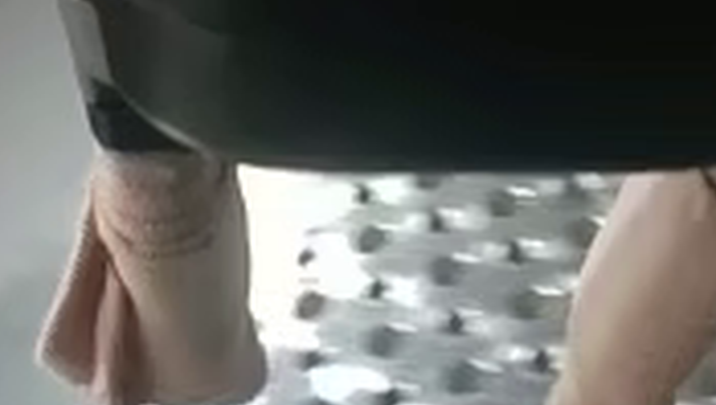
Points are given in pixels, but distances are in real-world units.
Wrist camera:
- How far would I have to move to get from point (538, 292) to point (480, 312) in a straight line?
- 0.5 inches
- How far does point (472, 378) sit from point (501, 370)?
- 0.2 inches
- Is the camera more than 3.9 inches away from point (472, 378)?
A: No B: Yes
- B
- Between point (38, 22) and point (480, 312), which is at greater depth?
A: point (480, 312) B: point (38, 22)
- B
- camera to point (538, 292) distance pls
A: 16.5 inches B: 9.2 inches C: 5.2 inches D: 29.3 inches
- B
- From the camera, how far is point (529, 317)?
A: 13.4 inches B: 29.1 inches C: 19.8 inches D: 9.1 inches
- D
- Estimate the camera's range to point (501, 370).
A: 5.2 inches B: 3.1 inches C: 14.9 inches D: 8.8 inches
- D
